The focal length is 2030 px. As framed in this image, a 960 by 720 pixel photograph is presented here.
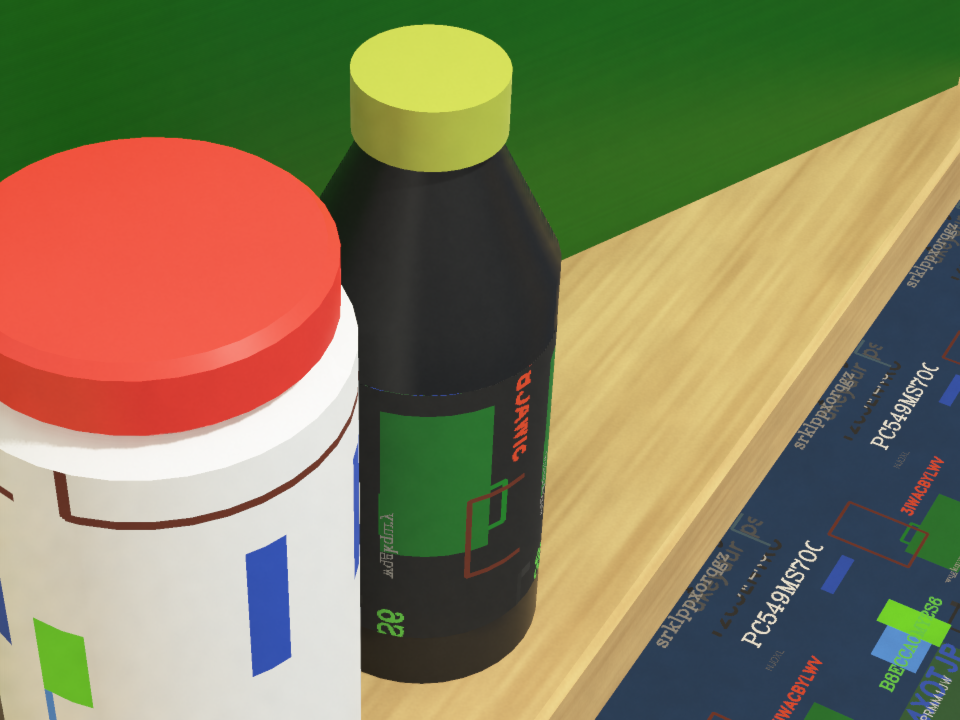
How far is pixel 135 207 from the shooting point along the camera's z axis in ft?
1.097

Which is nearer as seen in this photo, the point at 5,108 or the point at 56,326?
the point at 56,326

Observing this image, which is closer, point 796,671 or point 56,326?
point 56,326

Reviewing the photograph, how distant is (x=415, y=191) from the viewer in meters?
0.375

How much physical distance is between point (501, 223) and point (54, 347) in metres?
0.105

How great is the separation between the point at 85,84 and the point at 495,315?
0.359ft

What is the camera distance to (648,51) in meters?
0.537

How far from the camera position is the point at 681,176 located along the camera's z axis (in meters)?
0.576

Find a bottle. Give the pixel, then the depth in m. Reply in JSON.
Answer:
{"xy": [444, 353], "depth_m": 0.385}

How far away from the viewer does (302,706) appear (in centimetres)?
36.6

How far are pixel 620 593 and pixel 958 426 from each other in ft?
3.654

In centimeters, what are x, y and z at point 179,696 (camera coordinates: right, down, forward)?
(-5.2, 5.8, 34.8)

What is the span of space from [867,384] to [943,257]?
18.6cm

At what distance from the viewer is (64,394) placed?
1.010 ft

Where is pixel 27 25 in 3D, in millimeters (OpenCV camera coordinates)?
(-92, -68, 412)

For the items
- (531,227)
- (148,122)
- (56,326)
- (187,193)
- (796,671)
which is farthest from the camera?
(796,671)

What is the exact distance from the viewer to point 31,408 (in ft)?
1.026

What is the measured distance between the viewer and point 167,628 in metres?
0.336
